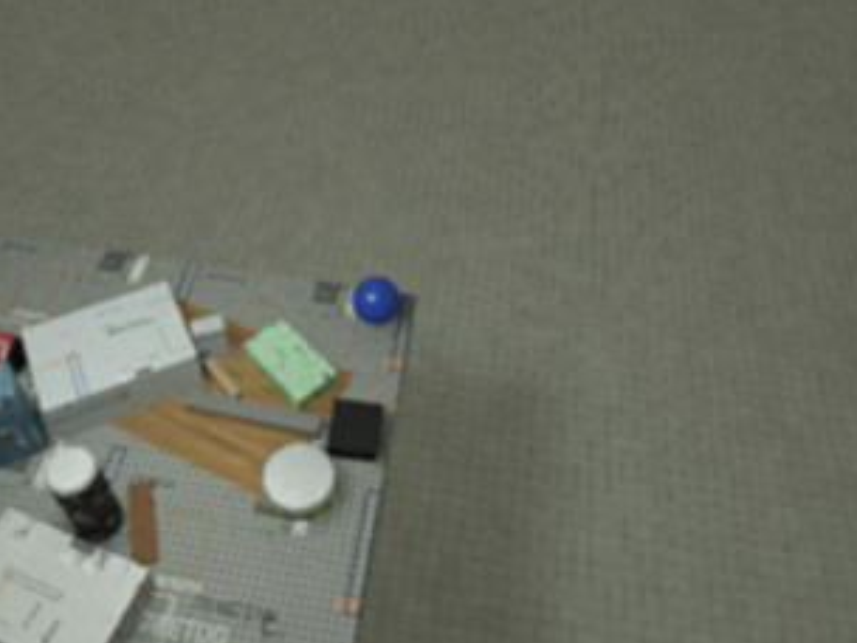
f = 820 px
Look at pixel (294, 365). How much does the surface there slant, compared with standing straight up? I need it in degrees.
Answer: 90
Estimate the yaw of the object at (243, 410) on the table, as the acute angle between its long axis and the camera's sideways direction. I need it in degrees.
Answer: 11
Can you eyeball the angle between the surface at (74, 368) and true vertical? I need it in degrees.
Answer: 90
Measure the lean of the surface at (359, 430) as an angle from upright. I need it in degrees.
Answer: 90
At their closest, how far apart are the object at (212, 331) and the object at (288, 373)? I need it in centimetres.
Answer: 1.9
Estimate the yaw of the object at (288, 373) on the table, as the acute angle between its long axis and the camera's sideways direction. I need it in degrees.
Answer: 45
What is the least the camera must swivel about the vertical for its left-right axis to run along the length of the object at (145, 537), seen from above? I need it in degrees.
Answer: 74
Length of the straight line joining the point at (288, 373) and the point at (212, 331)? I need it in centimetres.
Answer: 10.8
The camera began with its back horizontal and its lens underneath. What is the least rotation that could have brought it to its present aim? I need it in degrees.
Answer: 36
